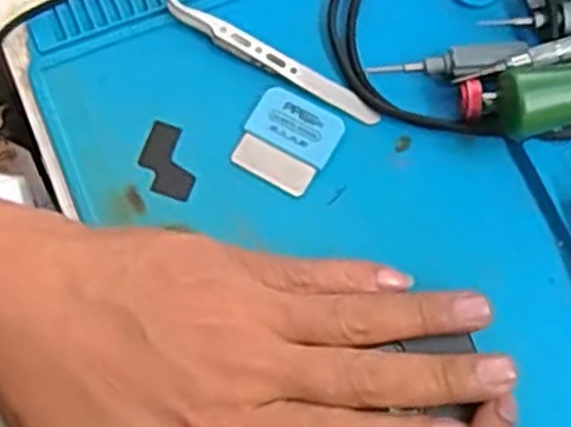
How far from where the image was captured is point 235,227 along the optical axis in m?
0.362

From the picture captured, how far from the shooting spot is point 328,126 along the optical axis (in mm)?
374

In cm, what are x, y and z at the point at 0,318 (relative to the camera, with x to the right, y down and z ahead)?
(-9.7, 3.6, 29.3)

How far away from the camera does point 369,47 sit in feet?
1.255

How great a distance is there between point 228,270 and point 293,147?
0.076 m

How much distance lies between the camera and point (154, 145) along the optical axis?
14.75 inches

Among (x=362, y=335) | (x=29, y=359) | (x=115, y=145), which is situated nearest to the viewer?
(x=29, y=359)

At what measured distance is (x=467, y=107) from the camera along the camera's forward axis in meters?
0.363

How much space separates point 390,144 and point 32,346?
0.567 feet

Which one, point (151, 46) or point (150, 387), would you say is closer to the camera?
point (150, 387)

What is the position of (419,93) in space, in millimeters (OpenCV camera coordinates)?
(60, -54, 377)

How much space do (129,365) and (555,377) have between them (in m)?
0.171

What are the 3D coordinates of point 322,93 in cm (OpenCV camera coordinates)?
(1.7, -5.4, 37.9)

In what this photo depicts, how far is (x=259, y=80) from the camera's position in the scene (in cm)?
38.2

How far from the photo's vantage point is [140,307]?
302 mm

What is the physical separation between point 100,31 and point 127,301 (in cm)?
14.9

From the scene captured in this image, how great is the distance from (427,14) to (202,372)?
198 millimetres

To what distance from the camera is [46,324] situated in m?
0.292

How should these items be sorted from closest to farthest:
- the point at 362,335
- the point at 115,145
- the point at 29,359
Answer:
the point at 29,359
the point at 362,335
the point at 115,145

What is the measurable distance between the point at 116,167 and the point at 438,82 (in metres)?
0.148

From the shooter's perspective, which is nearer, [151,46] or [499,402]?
[499,402]

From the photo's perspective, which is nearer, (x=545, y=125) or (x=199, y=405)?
(x=199, y=405)

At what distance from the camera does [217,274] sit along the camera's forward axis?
319mm
